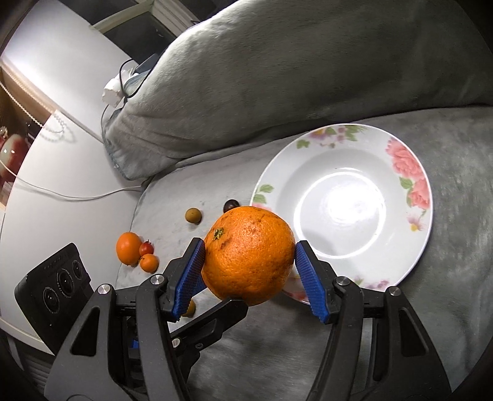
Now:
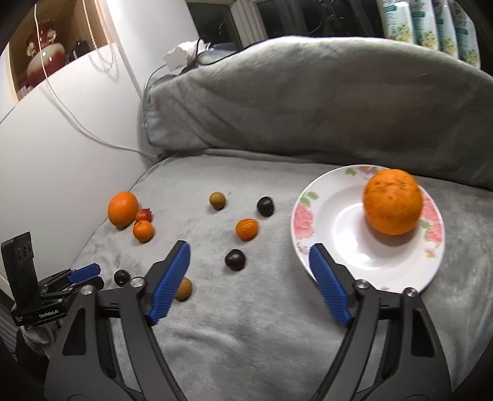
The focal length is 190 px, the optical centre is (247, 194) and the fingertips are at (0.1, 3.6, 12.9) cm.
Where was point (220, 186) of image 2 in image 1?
[195, 198]
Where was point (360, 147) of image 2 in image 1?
[310, 108]
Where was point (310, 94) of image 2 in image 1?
[227, 81]
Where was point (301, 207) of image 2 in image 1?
[257, 205]
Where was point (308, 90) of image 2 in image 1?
[223, 79]
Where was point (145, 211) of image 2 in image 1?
[145, 244]
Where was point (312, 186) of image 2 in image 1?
[264, 178]
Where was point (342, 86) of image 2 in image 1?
[255, 56]
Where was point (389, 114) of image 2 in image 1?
[324, 60]
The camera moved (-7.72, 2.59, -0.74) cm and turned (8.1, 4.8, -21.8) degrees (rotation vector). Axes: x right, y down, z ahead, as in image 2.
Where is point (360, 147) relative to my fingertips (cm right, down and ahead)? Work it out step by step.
Same point in image 1: (310, 108)
Lens distortion: too large to triangulate
Depth ≈ 23.6 cm
Right of the camera ≈ 16.5 cm
Down from the camera ≈ -6.9 cm
From the fingertips = (right, down, depth) - fingertips = (16.5, -6.9, 23.6) - (0.1, 3.6, 12.9) = (16.4, -10.5, 10.7) cm
Between the fingers? no
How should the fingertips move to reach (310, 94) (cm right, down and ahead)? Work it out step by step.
Same point in image 1: (227, 81)
Lens distortion: too large to triangulate
Depth ≈ 21.7 cm
Right of the camera ≈ 8.3 cm
Down from the camera ≈ -13.3 cm
From the fingertips = (right, down, depth) - fingertips = (8.3, -13.3, 21.7) - (0.1, 3.6, 12.9) = (8.2, -16.9, 8.8) cm
Between the fingers? no
